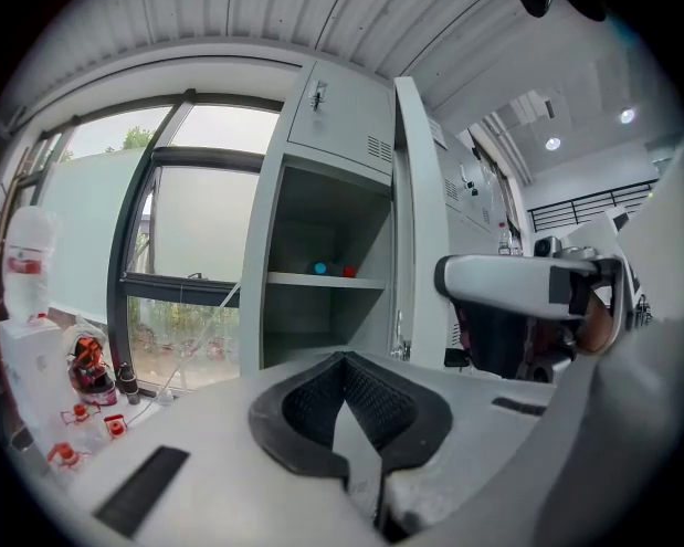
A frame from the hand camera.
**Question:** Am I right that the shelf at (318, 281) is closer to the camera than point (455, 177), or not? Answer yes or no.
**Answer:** yes

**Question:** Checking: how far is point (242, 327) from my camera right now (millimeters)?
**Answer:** 212 millimeters

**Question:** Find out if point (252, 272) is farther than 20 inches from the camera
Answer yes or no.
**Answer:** no

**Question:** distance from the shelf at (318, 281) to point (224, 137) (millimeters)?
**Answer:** 1357 millimeters

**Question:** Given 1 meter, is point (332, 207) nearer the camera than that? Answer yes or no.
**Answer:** yes

